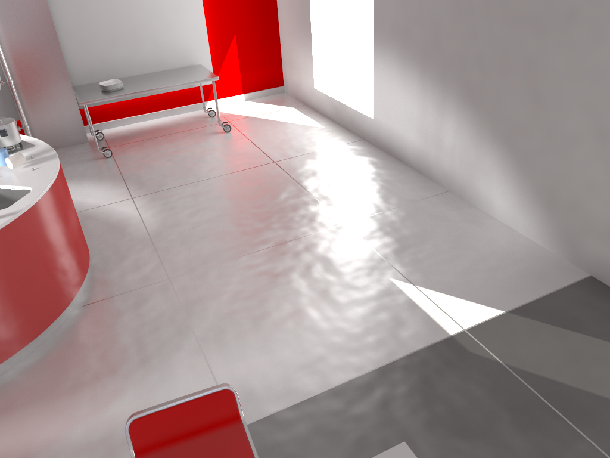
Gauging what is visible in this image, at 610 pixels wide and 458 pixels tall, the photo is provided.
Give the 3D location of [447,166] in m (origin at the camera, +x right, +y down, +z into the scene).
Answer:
(1.28, -0.56, 4.77)

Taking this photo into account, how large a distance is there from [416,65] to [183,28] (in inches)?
124

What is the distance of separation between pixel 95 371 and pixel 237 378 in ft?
2.89

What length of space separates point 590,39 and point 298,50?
4299 mm

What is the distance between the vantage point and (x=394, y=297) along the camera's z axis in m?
3.59

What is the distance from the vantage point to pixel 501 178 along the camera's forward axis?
419 cm

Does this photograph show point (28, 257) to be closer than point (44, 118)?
Yes

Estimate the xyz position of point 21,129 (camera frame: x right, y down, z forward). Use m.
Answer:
(-3.44, -1.21, 6.41)

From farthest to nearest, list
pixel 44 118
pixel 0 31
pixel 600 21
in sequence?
pixel 44 118 > pixel 0 31 > pixel 600 21

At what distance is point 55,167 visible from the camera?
143 inches

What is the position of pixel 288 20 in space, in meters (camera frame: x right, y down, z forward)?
(-0.21, -2.73, 6.92)

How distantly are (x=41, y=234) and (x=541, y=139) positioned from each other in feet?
11.2

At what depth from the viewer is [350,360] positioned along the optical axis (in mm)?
3123

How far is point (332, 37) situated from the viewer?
6.59 metres

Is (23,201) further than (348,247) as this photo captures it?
No

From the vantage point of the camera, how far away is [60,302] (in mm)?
3493

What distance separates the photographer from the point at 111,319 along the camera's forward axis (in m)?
3.58

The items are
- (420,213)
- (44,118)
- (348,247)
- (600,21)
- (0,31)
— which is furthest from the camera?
(44,118)

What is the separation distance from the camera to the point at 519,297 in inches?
138

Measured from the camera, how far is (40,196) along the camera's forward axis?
328 centimetres

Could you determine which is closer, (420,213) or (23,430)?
(23,430)

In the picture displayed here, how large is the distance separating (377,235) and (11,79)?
4.24 metres

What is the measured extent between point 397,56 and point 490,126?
1325 mm
